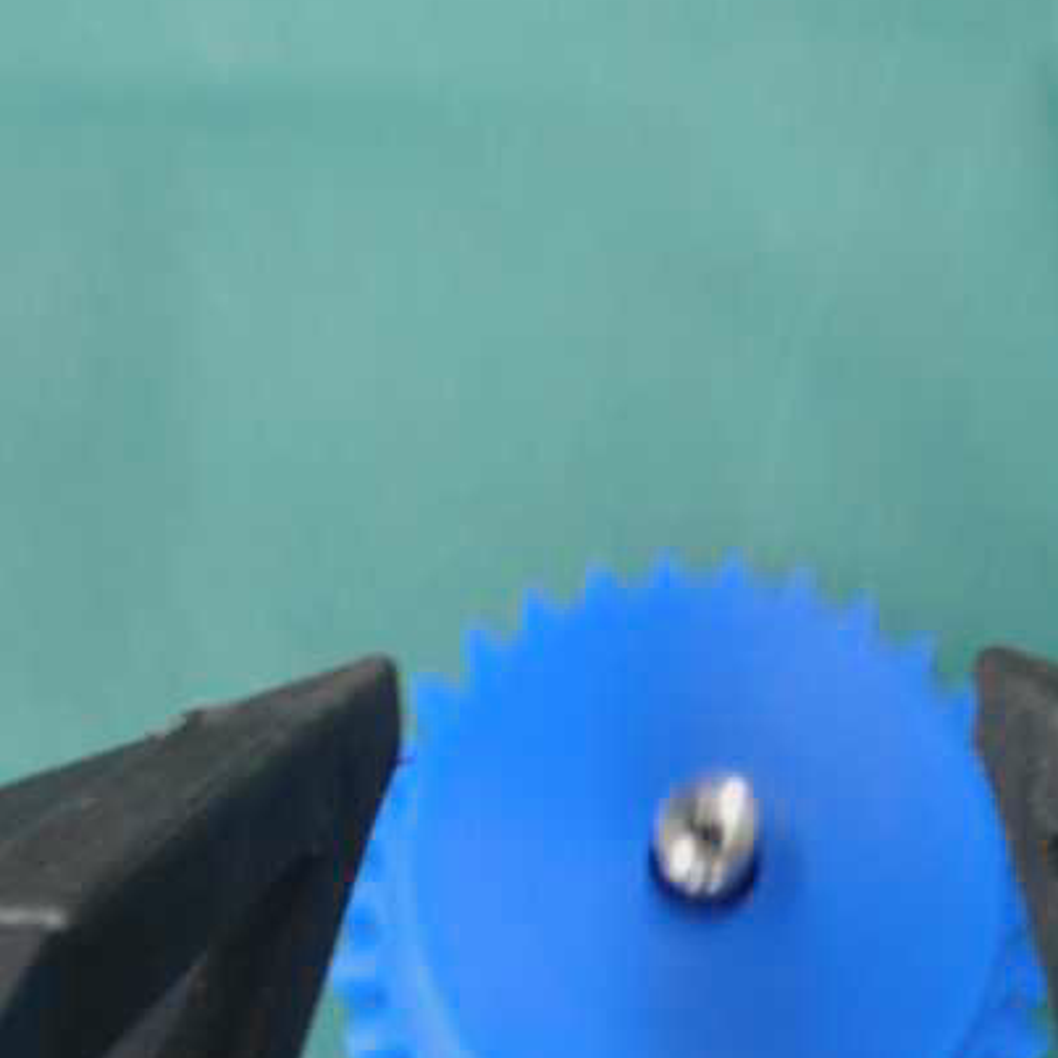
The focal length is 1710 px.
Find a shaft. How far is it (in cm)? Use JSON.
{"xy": [707, 833], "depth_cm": 17.5}
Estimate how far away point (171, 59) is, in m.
0.26
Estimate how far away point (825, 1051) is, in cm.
17.5
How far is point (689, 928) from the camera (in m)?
0.18
